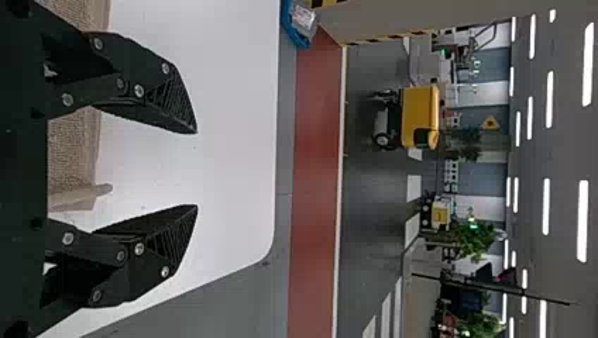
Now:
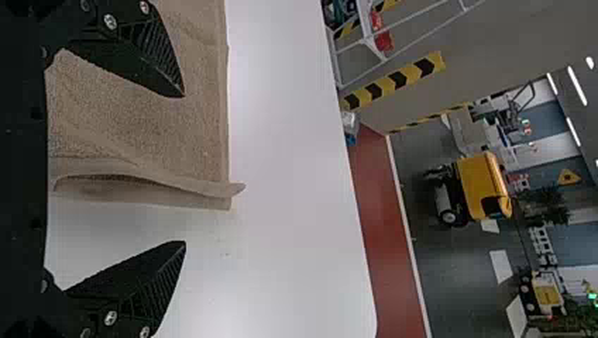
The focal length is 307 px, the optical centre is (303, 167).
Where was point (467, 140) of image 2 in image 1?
[421, 69]
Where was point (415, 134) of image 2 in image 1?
[373, 52]
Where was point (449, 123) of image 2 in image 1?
[409, 47]
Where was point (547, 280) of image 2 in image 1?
[444, 204]
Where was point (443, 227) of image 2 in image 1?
[375, 148]
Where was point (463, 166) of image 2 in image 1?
[408, 95]
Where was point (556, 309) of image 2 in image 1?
[442, 225]
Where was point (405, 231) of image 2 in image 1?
[339, 146]
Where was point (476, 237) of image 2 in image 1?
[400, 161]
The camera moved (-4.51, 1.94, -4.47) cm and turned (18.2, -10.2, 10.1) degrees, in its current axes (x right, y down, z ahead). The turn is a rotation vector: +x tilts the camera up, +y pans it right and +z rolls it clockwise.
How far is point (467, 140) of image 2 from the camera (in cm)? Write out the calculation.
Match in image 1: (421, 69)
Lens distortion: small
Without the rotation = (421, 69) rotated by (-18.2, 10.2, -10.1) degrees = (468, 142)
Disparity in y = 142 - 140 = 2 px, too small to triangulate
Depth by eye ~ 616.6 cm
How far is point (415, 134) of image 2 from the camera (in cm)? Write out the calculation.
Match in image 1: (373, 52)
Lens distortion: small
Without the rotation = (373, 52) rotated by (-18.2, 10.2, -10.1) degrees = (413, 136)
Disparity in x = 413 - 415 = -2 px, too small to triangulate
Depth by eye ~ 397.6 cm
